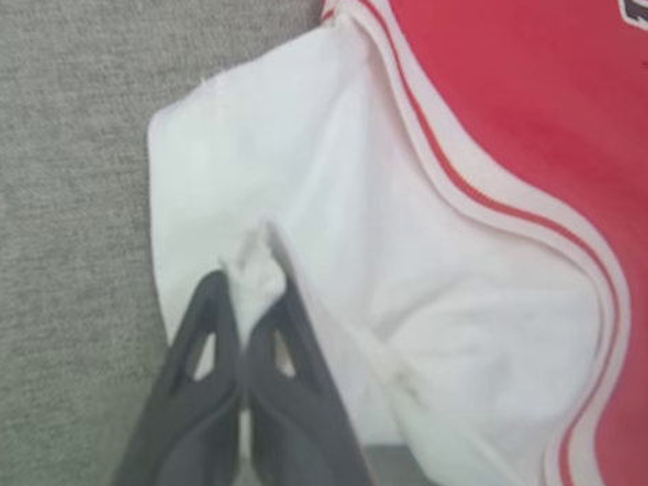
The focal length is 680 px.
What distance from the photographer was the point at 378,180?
0.156m

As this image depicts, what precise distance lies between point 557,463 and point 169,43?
0.414 feet

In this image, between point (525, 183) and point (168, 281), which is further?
point (525, 183)

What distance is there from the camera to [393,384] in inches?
5.55

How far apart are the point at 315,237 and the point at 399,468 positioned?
54mm

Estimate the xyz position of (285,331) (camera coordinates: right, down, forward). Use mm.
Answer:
(-5, 11, 87)

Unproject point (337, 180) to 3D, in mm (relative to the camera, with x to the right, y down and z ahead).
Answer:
(3, -14, 148)

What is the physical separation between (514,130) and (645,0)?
0.080 metres

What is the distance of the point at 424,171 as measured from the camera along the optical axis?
162mm

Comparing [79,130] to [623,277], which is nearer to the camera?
[79,130]

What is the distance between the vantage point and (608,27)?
0.668ft

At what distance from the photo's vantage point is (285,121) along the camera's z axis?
14.9 centimetres

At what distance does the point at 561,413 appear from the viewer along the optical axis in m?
0.153

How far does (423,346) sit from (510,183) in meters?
0.048

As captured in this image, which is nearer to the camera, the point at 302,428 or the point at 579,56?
the point at 302,428

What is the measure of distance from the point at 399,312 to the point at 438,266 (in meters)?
0.015

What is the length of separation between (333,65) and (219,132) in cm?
3.3

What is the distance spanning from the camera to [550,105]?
0.601ft

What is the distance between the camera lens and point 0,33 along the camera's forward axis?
13.8 centimetres

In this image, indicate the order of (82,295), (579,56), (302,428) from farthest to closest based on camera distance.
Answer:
(579,56)
(82,295)
(302,428)

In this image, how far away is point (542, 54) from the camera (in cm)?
18.9

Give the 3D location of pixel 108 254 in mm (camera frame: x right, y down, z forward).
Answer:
(-44, 2, 134)

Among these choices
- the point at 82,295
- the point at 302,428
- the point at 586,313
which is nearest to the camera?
the point at 302,428
